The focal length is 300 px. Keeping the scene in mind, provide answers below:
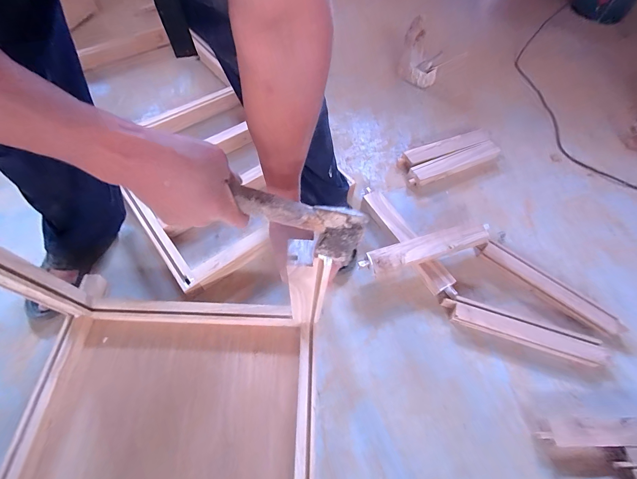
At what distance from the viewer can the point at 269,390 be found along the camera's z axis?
2.107 feet

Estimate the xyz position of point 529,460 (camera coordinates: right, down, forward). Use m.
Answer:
(0.437, 0.456, 0.620)

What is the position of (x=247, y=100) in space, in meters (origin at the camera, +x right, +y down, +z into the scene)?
(-0.076, -0.149, 0.322)

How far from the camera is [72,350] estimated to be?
65.8 cm

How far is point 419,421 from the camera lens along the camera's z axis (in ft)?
2.107

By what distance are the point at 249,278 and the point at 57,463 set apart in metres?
0.500

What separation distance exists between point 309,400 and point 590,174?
48.91 inches

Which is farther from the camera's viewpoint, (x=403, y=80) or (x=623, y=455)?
(x=403, y=80)

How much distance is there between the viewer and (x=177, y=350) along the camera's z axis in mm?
683

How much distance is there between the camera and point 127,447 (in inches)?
22.75

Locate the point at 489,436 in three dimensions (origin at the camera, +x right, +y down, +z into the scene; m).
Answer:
(0.360, 0.413, 0.632)

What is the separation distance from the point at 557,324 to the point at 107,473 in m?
1.035

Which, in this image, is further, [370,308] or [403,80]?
[403,80]

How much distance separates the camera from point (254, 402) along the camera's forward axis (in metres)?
0.634

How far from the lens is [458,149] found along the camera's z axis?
107.3cm

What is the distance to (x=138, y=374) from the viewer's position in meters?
0.654

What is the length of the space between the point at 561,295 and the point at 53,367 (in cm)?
120.7

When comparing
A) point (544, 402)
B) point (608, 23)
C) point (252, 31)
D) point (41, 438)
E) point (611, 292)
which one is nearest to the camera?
point (252, 31)

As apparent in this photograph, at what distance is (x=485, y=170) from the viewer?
1.042 meters

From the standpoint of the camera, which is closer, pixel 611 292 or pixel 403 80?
pixel 611 292

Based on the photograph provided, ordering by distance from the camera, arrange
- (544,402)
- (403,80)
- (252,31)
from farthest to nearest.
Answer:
(403,80) > (544,402) > (252,31)

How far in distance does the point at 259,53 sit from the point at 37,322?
823mm

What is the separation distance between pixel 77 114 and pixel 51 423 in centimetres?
65.4
